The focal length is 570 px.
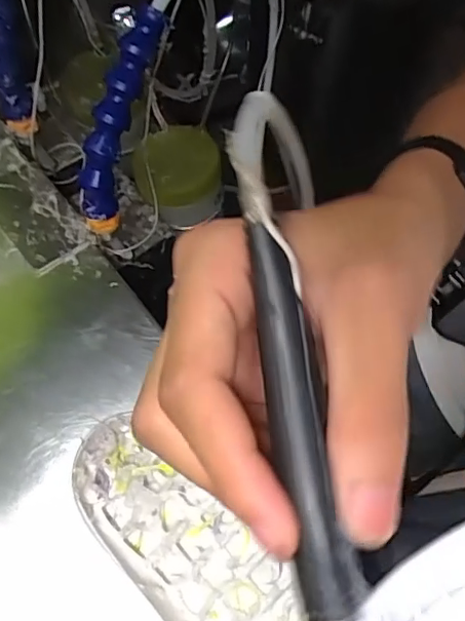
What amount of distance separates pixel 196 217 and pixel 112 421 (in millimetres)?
239

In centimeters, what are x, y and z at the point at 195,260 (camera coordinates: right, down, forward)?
(-1.0, -1.4, 16.1)

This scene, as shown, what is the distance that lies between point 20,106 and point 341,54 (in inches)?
20.04

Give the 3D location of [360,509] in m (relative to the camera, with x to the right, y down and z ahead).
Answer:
(0.031, 0.048, 0.138)

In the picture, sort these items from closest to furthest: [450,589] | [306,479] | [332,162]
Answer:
1. [306,479]
2. [450,589]
3. [332,162]

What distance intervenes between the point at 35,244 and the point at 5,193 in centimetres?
5.2

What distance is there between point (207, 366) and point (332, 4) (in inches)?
29.08

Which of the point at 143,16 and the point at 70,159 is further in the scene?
the point at 70,159

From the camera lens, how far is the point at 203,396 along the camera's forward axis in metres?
0.140

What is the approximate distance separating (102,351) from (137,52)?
189mm

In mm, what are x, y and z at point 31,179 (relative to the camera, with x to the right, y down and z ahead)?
(-150, -98, 429)

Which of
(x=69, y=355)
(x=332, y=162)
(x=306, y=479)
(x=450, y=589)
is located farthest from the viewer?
(x=332, y=162)

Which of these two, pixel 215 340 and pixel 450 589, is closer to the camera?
pixel 215 340

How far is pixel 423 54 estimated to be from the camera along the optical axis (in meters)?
0.788

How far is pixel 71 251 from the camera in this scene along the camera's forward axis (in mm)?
408

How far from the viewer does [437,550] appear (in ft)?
0.674

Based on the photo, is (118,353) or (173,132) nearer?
(118,353)

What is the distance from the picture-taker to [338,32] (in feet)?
2.539

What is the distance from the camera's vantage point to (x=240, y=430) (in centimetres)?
13.9

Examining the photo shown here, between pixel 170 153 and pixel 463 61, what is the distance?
23.15 inches

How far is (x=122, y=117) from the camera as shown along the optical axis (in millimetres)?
359

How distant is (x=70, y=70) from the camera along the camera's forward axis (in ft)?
1.795

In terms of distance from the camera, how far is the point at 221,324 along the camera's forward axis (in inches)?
5.96
